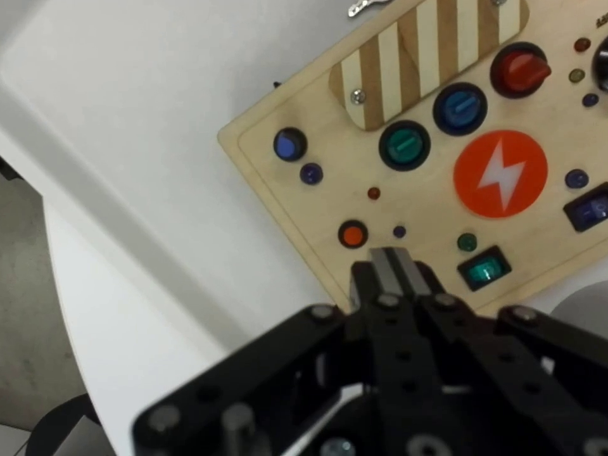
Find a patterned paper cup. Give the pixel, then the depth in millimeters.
I don't see the patterned paper cup anywhere in the frame.

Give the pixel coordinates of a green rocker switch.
(484, 269)

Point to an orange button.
(353, 235)

